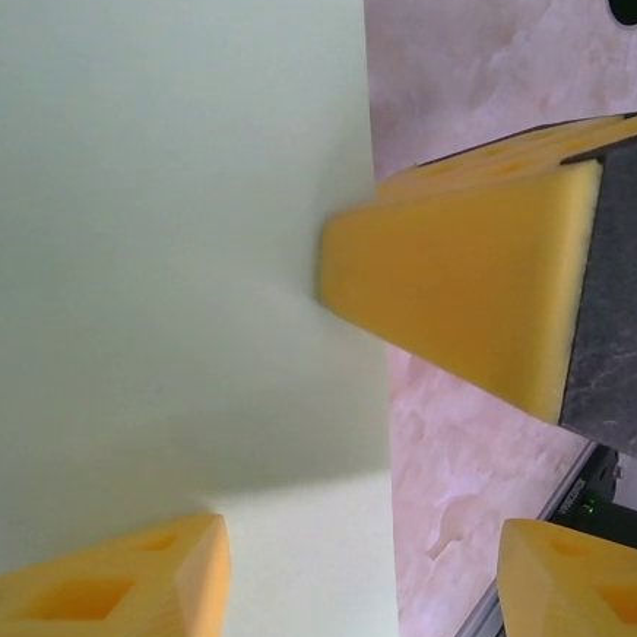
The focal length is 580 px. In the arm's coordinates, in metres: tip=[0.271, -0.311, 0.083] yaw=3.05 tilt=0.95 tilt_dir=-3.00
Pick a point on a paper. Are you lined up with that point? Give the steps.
Paper: at (121, 241)
Going straight down, the gripper lands at: (283, 506)
Offset right in the image ≈ -0.022 m
Offset up in the image ≈ 0.049 m
Image right, in the arm's axes = (cos(yaw), sin(yaw)) = (cos(3.05), sin(3.05)) = (-0.996, 0.091)
Image up, in the arm's axes = (-sin(yaw), cos(yaw)) = (-0.091, -0.996)
Move = offset right × image right + offset up × image up = -0.022 × (-0.996, 0.091) + 0.049 × (-0.091, -0.996) = (0.017, -0.051) m
Target = tip + move = (0.271, -0.311) + (0.017, -0.051) = (0.288, -0.362) m
Distance to move = √(0.017² + (-0.051)²) = 0.054 m
Lined up (within 0.02 m)? 0.054 ≥ 0.02, so no
